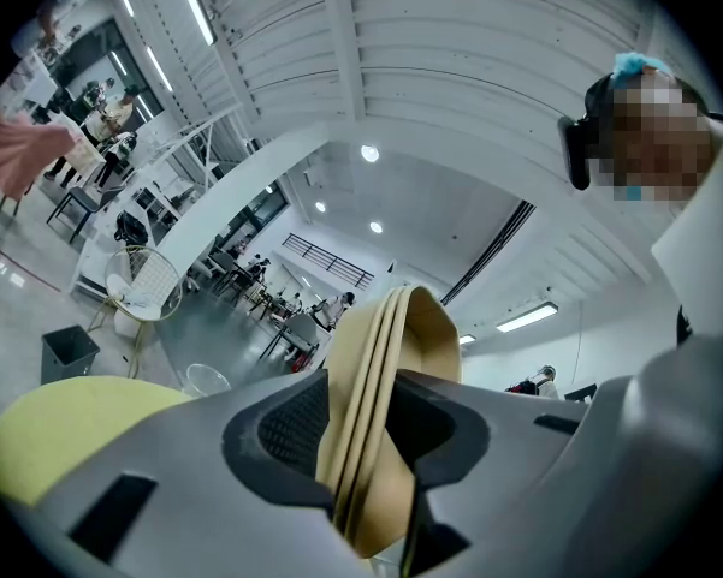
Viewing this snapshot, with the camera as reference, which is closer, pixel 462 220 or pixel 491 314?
pixel 491 314

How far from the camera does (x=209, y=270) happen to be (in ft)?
6.970

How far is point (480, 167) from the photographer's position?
1.125 m

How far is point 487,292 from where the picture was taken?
243.9 centimetres

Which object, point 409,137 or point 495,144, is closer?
point 495,144

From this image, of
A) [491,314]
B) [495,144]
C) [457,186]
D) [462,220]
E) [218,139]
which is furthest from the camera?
[462,220]

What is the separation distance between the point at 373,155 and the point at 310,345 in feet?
14.906

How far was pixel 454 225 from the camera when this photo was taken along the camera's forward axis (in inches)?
197.40

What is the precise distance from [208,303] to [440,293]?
22.860ft

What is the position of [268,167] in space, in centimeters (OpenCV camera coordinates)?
(-79.9, -106.0, 128.9)

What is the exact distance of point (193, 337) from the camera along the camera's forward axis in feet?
4.107

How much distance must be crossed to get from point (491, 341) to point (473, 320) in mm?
853

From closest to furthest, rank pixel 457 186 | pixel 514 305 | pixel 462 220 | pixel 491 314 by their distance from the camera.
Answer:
1. pixel 514 305
2. pixel 491 314
3. pixel 457 186
4. pixel 462 220

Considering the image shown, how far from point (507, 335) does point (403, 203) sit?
4549 millimetres

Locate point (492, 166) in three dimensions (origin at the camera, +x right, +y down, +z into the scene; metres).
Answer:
(1.026, -0.939, 1.075)

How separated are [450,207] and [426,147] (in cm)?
399.9

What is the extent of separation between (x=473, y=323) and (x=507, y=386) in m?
1.432

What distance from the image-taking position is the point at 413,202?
5098mm

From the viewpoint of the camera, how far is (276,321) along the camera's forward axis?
4.797 meters

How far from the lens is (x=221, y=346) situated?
158.4 centimetres

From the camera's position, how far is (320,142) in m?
1.529

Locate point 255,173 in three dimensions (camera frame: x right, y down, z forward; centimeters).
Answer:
(-88.7, -97.6, 123.4)

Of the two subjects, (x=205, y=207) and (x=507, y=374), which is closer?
(x=205, y=207)
